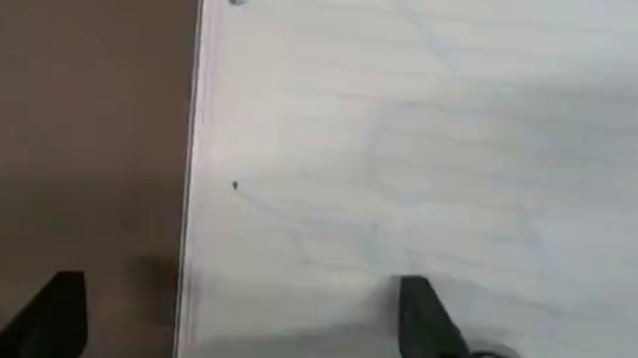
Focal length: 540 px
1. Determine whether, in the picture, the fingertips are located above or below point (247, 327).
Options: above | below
above
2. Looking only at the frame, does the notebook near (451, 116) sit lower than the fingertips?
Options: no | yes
no
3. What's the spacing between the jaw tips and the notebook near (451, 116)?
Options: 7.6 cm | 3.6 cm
7.6 cm
